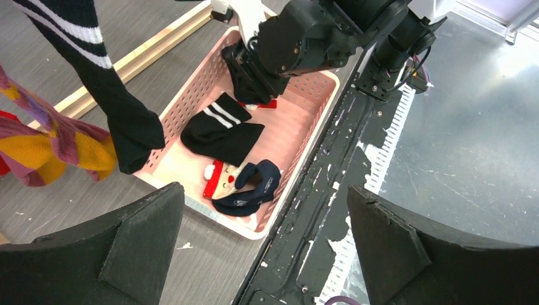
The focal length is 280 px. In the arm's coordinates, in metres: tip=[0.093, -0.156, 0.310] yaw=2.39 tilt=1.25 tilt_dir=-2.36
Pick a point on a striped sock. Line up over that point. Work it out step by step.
Striped sock: at (133, 139)
Where the gripper would land: (244, 229)
Offset right in the picture ≈ -0.117 m
Offset up in the picture ≈ 0.074 m
Picture right, in the arm's axes = (cos(yaw), sin(yaw)) = (cos(2.39), sin(2.39)) = (-0.731, 0.683)
Picture up, in the arm's axes = (-sin(yaw), cos(yaw)) = (-0.683, -0.731)
Move = offset right · picture right + offset up · picture up = -0.117 · (-0.731, 0.683) + 0.074 · (-0.683, -0.731) = (0.035, -0.134) m
Goal = tip + move = (0.093, -0.156) + (0.035, -0.134) = (0.128, -0.290) m
Distance to move = √(0.035² + (-0.134)²) = 0.138 m
Lined up already (within 0.02 m)? 0.138 ≥ 0.02, so no
